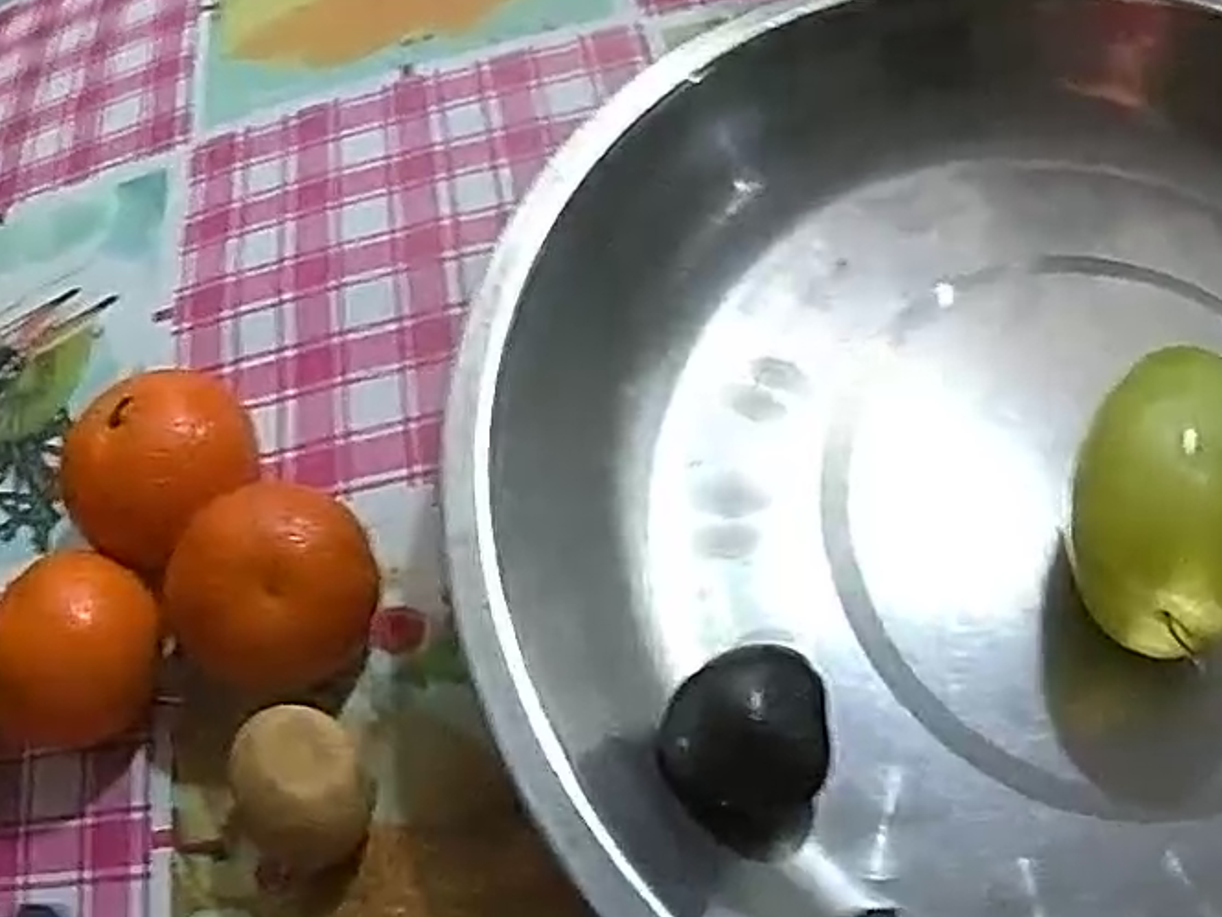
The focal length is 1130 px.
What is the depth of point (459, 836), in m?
0.189
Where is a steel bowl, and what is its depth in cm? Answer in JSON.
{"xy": [795, 341], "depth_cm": 20.8}
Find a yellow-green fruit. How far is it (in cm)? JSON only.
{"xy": [1184, 509], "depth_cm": 13.9}
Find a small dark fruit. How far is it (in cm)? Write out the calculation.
Pixel: (744, 733)
Opposite edges: (684, 805), (815, 674)
Apparent size = sqrt((815 - 684)**2 + (805 - 674)**2) = 185 px
Actual size ~ 2.8 cm
Depth = focal length * actual size / apparent size = 1130 * 2.8 / 185 = 17.1 cm
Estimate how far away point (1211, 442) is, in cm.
13.9
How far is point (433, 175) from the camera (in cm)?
25.2
